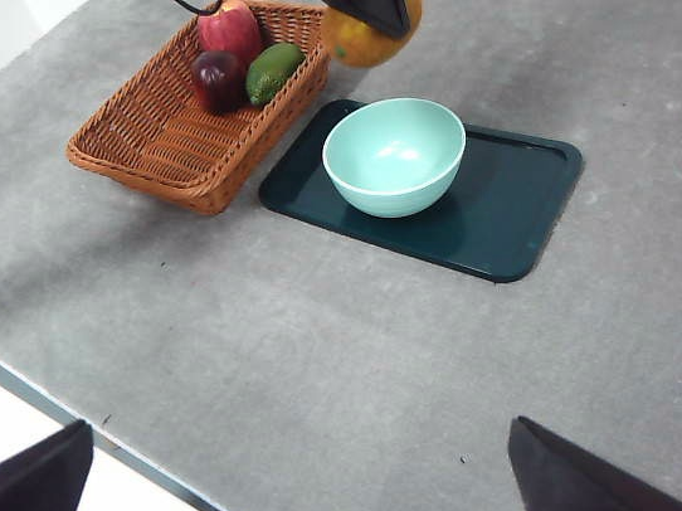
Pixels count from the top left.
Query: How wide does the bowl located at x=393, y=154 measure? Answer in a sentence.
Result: It measures about 11.8 centimetres.
